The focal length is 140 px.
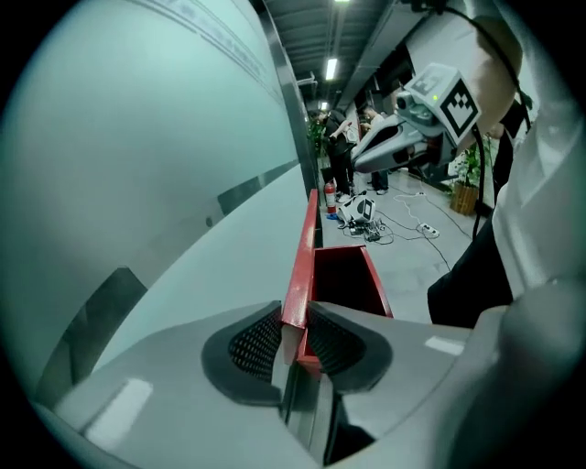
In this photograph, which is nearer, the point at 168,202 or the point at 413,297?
the point at 168,202

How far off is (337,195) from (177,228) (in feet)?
8.301

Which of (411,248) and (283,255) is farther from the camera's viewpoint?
(411,248)

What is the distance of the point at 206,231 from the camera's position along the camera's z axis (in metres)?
0.184

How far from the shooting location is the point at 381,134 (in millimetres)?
162

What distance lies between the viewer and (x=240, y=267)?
0.821 feet

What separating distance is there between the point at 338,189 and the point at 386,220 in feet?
3.801

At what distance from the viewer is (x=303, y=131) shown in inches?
41.55

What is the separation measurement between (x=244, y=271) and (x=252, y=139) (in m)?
0.363

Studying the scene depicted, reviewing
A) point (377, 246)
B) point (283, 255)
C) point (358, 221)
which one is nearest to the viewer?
point (283, 255)

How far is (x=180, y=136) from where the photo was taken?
13.8 centimetres

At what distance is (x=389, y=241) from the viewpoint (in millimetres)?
1171

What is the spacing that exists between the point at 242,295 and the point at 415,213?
208.8cm

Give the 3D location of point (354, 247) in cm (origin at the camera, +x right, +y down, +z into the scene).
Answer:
(17.6, 4.5, 36.8)

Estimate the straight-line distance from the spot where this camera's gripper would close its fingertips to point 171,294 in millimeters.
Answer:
145

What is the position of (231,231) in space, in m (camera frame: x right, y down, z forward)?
(-0.113, -0.001, 0.240)

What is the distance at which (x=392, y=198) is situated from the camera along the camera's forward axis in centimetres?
187.5

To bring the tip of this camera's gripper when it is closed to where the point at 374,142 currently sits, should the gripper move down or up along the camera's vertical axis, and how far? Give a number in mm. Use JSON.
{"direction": "up", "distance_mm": 188}

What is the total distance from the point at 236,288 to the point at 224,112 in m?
0.370

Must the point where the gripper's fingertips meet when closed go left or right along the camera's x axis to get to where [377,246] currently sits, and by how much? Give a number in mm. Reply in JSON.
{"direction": "right", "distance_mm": 781}

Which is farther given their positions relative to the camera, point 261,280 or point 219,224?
point 261,280

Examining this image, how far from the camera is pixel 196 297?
0.148 metres

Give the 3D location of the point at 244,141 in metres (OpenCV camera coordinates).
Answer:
(-0.125, -0.236, 0.311)

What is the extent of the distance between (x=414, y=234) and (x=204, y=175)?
1693 millimetres

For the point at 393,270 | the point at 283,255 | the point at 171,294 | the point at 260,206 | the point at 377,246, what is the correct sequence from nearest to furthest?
the point at 171,294 → the point at 260,206 → the point at 283,255 → the point at 393,270 → the point at 377,246

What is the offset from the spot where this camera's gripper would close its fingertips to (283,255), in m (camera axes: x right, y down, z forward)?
(-0.042, 0.030, 0.373)

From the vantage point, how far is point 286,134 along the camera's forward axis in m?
0.821
